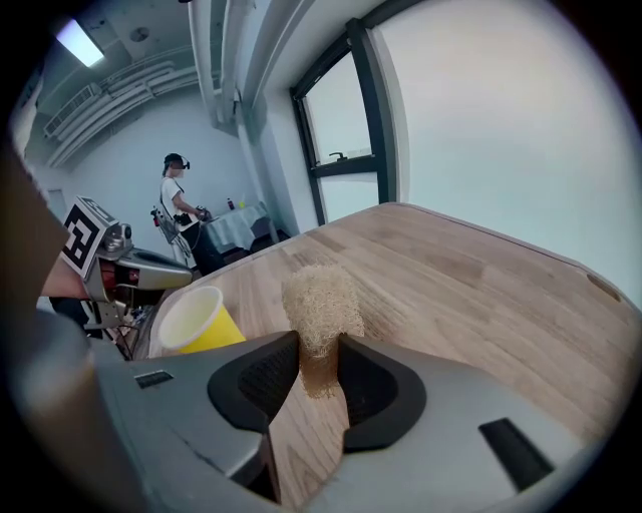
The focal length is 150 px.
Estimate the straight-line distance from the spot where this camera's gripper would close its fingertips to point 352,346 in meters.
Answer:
0.035

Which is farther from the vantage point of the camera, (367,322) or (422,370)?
(367,322)

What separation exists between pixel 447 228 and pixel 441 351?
11.41 inches

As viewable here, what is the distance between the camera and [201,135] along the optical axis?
1.314 meters

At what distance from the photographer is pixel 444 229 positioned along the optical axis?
28.2 cm

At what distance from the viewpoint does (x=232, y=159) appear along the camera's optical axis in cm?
164.1

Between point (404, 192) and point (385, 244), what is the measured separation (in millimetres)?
690

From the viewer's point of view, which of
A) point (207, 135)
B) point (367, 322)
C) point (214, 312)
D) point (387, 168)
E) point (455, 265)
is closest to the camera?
point (214, 312)

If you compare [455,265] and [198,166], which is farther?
[198,166]

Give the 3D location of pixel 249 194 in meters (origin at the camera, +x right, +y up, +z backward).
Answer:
(-0.996, 0.839, -1.902)

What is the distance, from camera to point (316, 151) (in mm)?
1261

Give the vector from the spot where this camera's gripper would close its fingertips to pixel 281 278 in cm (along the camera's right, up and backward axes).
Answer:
(-6.2, 1.4, -14.9)

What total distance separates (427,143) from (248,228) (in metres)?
1.572

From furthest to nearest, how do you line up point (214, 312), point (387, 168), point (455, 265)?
point (387, 168), point (455, 265), point (214, 312)

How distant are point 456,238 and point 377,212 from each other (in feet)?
0.791

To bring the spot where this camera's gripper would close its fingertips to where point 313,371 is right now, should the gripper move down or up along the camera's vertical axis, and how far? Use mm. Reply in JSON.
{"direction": "down", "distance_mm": 31}

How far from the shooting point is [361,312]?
16.8 centimetres

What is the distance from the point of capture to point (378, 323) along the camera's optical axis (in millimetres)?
151

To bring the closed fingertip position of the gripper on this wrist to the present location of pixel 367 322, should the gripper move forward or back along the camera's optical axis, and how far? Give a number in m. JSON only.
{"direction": "forward", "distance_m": 0.049}

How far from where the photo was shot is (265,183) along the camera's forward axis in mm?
1802

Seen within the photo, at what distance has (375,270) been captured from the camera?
0.741 feet

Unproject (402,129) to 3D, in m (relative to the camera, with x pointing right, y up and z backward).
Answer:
(0.415, 0.642, -0.586)

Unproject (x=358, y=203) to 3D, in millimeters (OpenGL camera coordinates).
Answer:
(280, 387, -1088)

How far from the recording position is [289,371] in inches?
3.30

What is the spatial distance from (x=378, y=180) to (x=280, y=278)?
789mm

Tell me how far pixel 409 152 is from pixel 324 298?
2.909 feet

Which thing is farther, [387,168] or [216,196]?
[216,196]
